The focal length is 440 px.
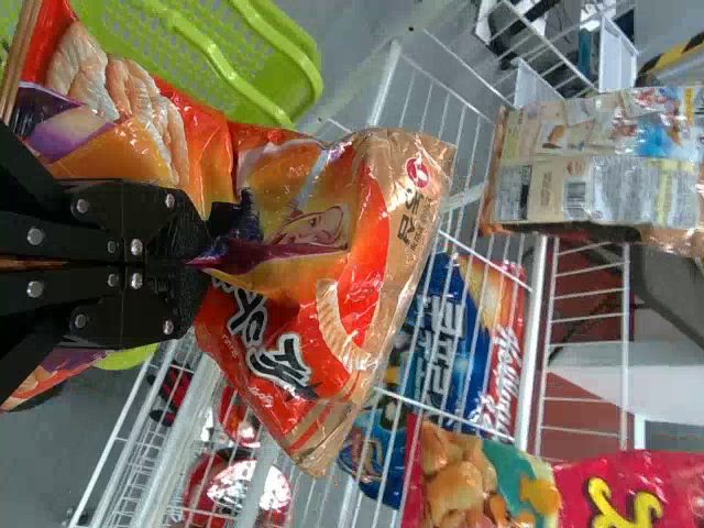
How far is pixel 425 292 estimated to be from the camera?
1.566ft

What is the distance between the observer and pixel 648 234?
0.374 m

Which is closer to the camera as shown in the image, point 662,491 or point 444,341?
point 662,491

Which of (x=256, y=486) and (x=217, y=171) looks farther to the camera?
(x=256, y=486)

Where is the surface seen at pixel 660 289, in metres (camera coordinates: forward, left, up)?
(1.066, -0.753, -0.071)

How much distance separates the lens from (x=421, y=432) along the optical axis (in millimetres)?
358

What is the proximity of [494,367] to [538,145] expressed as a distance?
230 millimetres

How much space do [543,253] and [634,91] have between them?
183mm

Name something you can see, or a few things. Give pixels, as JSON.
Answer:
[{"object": "orange bag", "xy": [362, 264]}]

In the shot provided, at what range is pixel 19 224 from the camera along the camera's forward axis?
0.092 meters

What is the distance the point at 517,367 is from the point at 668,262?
0.892m

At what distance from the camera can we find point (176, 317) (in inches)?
5.90

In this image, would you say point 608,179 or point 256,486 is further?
point 608,179

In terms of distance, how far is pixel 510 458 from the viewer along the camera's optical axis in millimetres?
312

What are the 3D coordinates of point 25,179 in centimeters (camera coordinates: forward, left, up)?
(9.8, 7.5, 1.9)

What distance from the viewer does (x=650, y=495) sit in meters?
0.280

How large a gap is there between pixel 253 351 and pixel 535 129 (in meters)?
0.398

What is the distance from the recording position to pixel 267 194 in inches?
7.54
